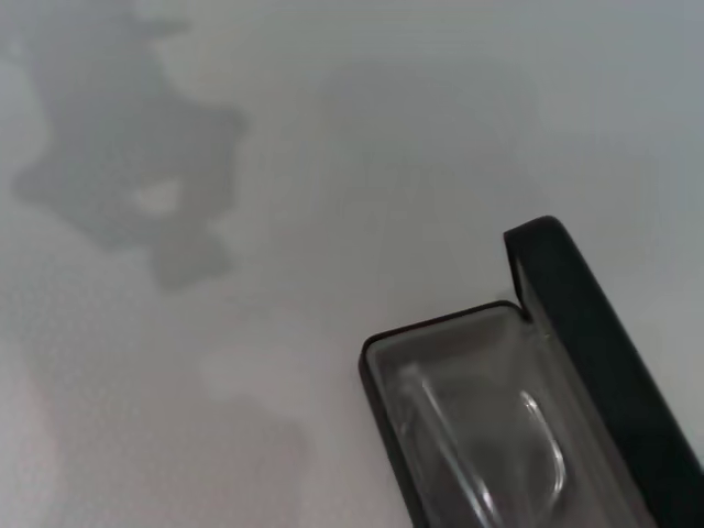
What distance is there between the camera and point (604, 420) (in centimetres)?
18.6

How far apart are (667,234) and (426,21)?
172mm

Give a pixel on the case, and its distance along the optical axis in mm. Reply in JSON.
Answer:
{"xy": [575, 311], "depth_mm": 199}

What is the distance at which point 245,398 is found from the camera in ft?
0.821

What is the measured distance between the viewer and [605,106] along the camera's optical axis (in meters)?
0.358

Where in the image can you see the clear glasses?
[492,450]

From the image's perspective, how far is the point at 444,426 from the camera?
24.8 cm

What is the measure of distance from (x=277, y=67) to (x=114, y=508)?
8.62 inches

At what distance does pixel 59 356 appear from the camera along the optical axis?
0.250 m

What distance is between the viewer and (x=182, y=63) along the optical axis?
33.3cm

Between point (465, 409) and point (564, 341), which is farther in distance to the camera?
point (465, 409)

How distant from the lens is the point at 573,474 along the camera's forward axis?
0.242m

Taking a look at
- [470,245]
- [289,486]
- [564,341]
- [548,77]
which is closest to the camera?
[564,341]

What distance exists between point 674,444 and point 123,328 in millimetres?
193

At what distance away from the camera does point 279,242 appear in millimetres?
287

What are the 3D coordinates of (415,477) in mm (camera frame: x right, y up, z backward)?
(20, -75, -238)

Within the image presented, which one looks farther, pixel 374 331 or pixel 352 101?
pixel 352 101

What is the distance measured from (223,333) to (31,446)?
0.076 metres

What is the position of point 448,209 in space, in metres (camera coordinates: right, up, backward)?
(0.041, 0.026, -0.307)
